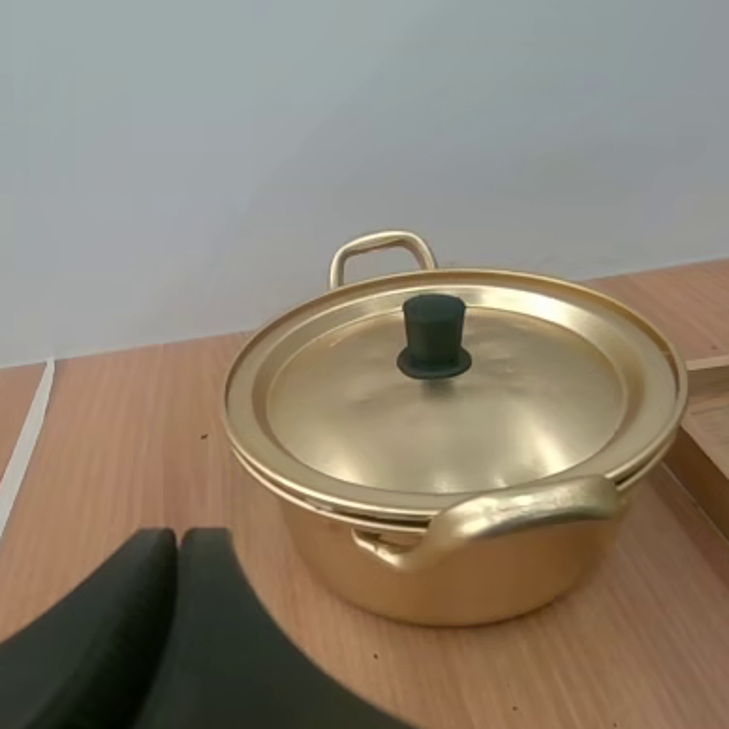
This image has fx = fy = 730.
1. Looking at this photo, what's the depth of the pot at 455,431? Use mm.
249 mm
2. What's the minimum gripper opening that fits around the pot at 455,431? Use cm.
16.6 cm
